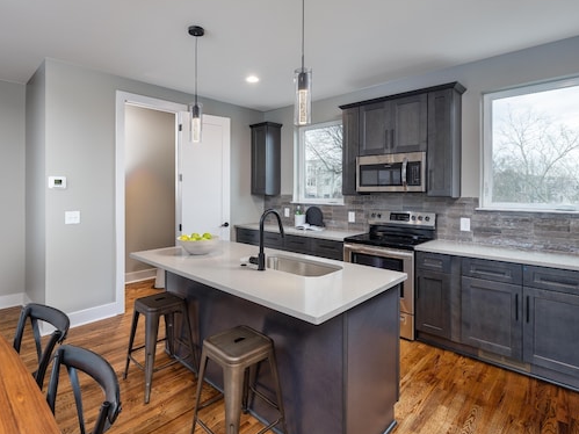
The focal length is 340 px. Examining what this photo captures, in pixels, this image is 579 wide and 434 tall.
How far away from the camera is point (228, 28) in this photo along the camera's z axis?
104 inches

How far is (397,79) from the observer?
3.78 metres

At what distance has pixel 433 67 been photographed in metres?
3.43

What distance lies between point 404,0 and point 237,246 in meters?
2.23

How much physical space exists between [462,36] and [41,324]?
4.75 metres

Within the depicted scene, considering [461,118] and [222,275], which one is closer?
[222,275]

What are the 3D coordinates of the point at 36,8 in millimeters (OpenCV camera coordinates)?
(-1800, -1482, 2307)

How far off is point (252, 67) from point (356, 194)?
180 centimetres

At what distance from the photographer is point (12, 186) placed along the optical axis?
12.9 feet

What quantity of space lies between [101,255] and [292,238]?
85.8 inches

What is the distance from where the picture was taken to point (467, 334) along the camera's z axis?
2.91 m

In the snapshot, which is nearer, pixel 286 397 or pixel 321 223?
pixel 286 397

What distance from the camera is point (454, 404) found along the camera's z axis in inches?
90.6

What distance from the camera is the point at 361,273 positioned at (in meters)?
2.04

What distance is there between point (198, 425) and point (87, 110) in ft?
10.4

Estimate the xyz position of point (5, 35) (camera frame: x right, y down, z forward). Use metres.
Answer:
(-2.37, -1.51, 2.69)

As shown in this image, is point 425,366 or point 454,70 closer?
point 425,366

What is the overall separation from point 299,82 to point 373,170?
2.04 meters

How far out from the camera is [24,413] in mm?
979

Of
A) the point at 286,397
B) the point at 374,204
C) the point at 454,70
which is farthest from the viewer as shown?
the point at 374,204

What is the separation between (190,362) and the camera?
262 cm

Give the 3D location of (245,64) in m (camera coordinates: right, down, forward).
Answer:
(-0.45, -1.54, 3.37)

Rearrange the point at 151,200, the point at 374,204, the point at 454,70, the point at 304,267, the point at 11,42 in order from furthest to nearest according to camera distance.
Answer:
the point at 151,200, the point at 374,204, the point at 454,70, the point at 11,42, the point at 304,267
